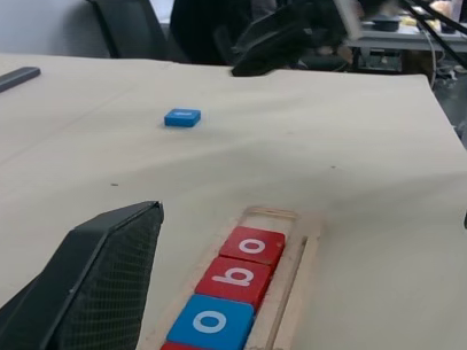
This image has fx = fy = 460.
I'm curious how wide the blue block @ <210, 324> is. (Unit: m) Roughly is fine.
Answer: approx. 0.04 metres
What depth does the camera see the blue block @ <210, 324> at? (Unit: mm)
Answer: approx. 220 millimetres
